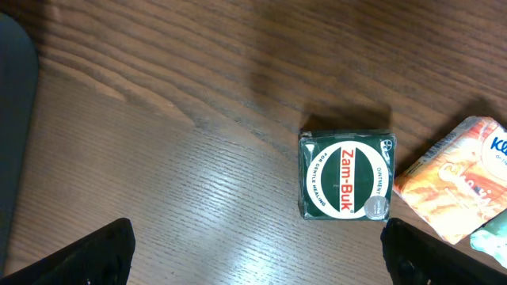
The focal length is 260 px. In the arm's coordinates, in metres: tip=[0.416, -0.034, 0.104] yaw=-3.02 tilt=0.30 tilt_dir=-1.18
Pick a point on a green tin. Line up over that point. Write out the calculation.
Green tin: at (347, 184)
Where the gripper would land: (266, 162)
Error right in the image ≈ 0.056 m
Error up in the image ≈ -0.008 m
Image right, in the arm's axes = (cos(yaw), sin(yaw)) = (cos(-3.02), sin(-3.02)) = (-0.993, -0.121)
Image up, in the arm's axes = (-sin(yaw), cos(yaw)) = (0.121, -0.993)
Move = error right · image right + error up · image up = 0.056 · (-0.993, -0.121) + (-0.008) · (0.121, -0.993) = (-0.057, 0.001) m
Goal = tip + move = (0.416, -0.034) + (-0.057, 0.001) = (0.359, -0.033) m
Distance to move = √((-0.057)² + 0.001²) = 0.057 m
Lined up before the move (within 0.02 m)? 0.057 ≥ 0.02, so no
